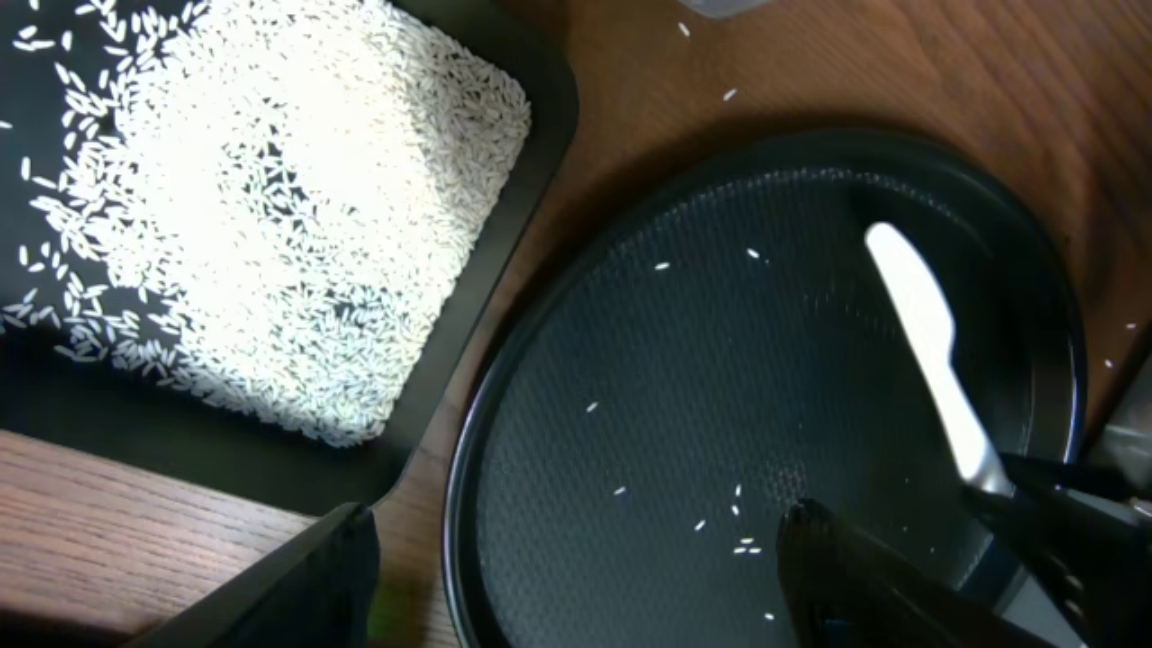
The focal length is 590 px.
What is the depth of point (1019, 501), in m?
0.270
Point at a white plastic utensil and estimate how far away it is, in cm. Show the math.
Position in the image: (906, 272)
Edges: (887, 224), (996, 494)
Span in pixels = √((996 − 887)² + (494 − 224)²) = 291 px
Physical span ≈ 14.2 cm
Depth = focal length × physical span / span in pixels = 590 × 14.2 / 291 = 28.8 cm
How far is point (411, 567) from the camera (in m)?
0.269
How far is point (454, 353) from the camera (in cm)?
23.9
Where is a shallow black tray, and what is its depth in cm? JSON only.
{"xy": [98, 411], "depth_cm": 20.3}
